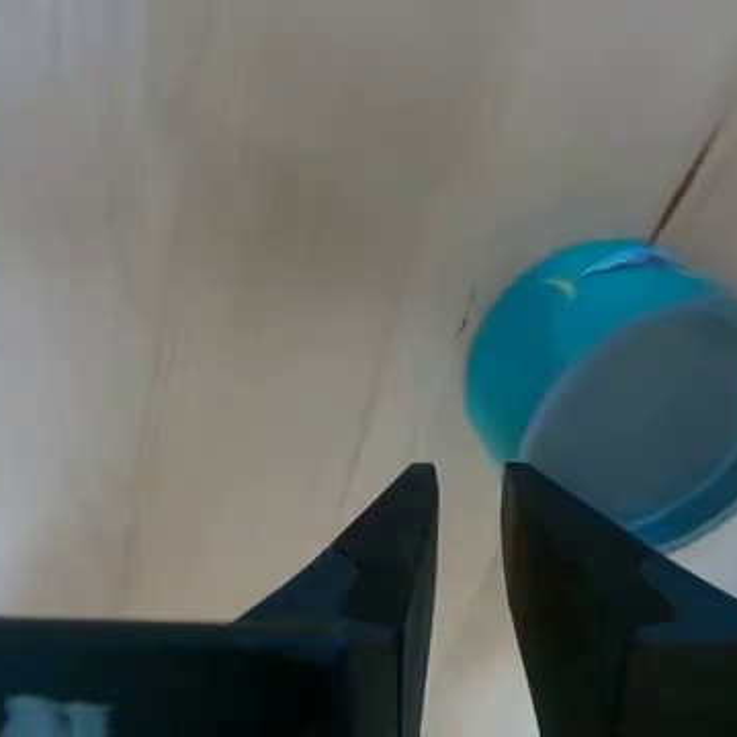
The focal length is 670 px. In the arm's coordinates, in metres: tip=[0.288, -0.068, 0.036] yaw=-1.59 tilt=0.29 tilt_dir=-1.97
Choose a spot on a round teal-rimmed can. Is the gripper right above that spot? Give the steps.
Round teal-rimmed can: at (639, 371)
Spot straight below the gripper: (396, 379)
Offset right in the picture ≈ 0.043 m
Offset up in the picture ≈ 0.009 m
Picture right, in the arm's axes = (cos(yaw), sin(yaw)) = (cos(-1.59), sin(-1.59)) = (-0.019, -1.000)
Picture up, in the arm's axes = (-sin(yaw), cos(yaw)) = (1.000, -0.019)
Move = offset right × picture right + offset up × picture up = 0.043 × (-0.019, -1.000) + 0.009 × (1.000, -0.019) = (0.008, -0.043) m
Target = tip + move = (0.288, -0.068) + (0.008, -0.043) = (0.296, -0.111) m
Length of the move = √(0.008² + (-0.043)²) = 0.044 m
Lined up (within 0.02 m)? 0.044 ≥ 0.02, so no
